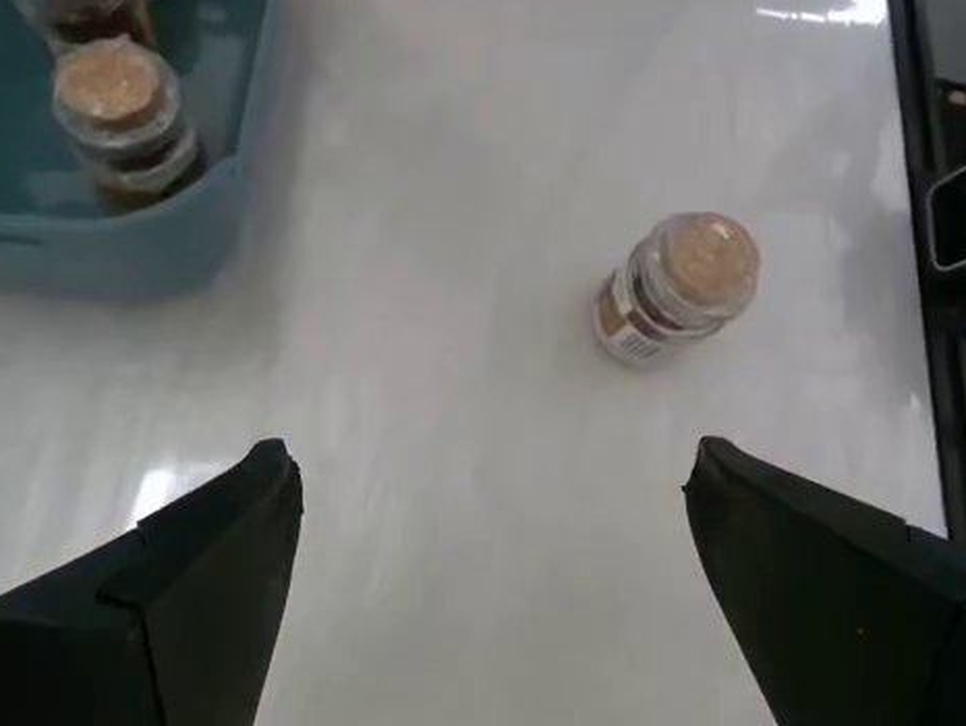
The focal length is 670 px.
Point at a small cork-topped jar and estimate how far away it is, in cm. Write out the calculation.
Pixel: (680, 289)
Opposite edges: (613, 354), (741, 227)
Size in the image = √((741 − 613)² + (354 − 227)²) = 180 px
Actual size ≈ 6.1 cm
Distance = focal length × actual size / size in the image = 670 × 6.1 / 180 = 22.7 cm
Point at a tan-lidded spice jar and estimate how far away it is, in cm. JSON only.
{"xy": [81, 11], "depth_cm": 22.3}
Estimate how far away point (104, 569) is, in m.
0.064
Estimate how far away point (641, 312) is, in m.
0.226
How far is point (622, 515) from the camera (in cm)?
23.1
